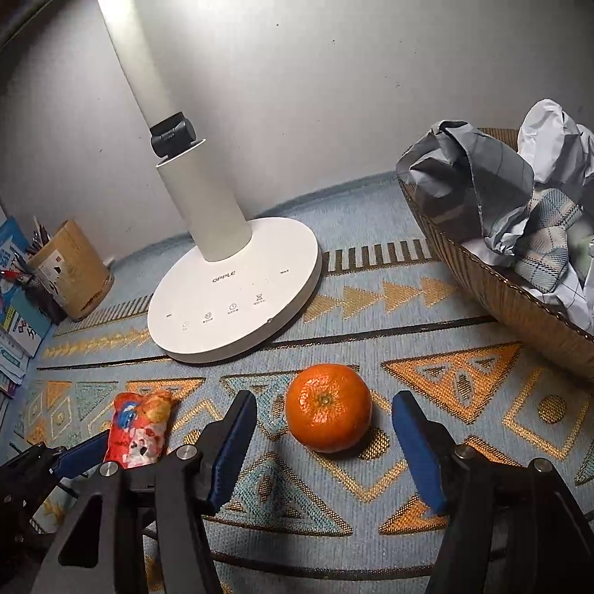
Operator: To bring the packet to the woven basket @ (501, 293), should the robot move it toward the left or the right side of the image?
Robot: right
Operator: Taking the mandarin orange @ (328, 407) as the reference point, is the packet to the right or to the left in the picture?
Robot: left
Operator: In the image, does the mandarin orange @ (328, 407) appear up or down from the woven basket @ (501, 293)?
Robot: down
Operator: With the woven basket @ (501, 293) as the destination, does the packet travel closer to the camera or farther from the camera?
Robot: closer
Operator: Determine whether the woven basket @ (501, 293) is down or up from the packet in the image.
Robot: up
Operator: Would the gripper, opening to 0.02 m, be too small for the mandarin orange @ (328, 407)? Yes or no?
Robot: yes
